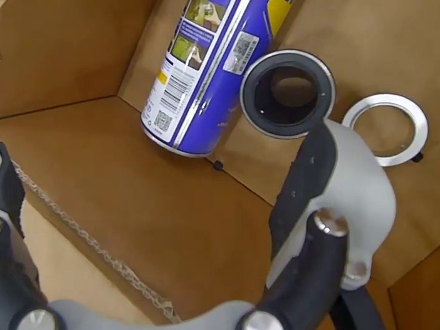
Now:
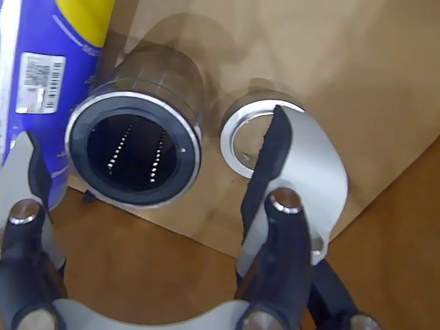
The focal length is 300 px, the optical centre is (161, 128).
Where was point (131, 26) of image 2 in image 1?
[289, 30]
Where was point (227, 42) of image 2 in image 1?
[357, 51]
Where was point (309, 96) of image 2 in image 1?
[422, 100]
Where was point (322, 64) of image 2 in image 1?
[435, 74]
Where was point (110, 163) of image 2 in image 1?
[268, 103]
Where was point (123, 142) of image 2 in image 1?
[279, 91]
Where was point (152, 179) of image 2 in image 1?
[297, 116]
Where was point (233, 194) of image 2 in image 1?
hidden
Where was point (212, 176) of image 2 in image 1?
hidden
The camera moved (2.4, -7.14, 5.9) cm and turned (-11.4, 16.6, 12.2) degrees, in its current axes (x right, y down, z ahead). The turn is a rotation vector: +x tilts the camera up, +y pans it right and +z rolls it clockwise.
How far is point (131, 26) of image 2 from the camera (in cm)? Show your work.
In image 1: (289, 30)
Lens distortion: small
Corrected for the turn = (289, 30) rotated by (11.4, -16.6, -12.2) degrees = (173, -49)
Parallax in y = -49 - 26 = -75 px
Pixels from centre = -49 - 128 = -177 px
Depth = (focal length * move down - pixels from centre * move ahead) / parallax = (300 * (-7.14) - (-177) * 5.9) / (-75) = (-2142 - (-1044.3)) / (-75) = -1097.7 / (-75) = 14.6 cm
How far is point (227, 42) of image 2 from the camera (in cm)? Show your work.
In image 1: (357, 51)
Lens distortion: too large to triangulate
Depth by eye: about 14.8 cm
